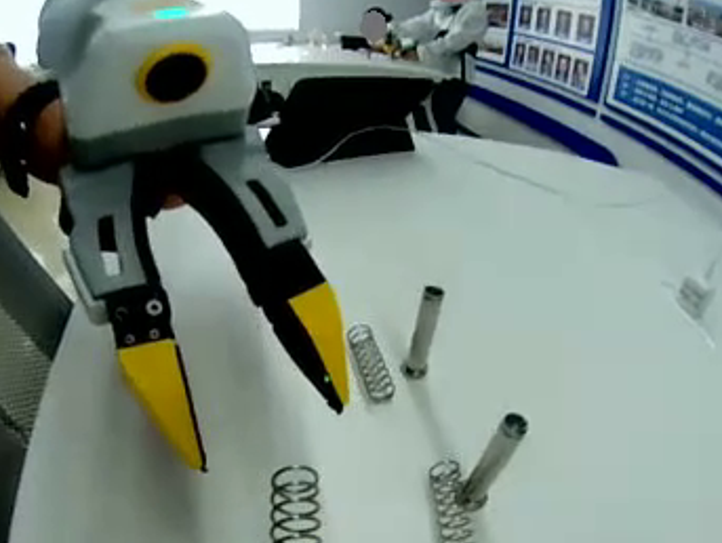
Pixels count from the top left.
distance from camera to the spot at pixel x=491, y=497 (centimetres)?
18.9 cm
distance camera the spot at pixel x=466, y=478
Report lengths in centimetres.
19.7 cm
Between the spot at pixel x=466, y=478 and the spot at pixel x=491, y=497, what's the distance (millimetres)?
16 mm
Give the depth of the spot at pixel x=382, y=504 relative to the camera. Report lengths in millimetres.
180 mm
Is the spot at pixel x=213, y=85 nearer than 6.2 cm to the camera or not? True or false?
false
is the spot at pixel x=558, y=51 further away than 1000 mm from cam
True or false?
true
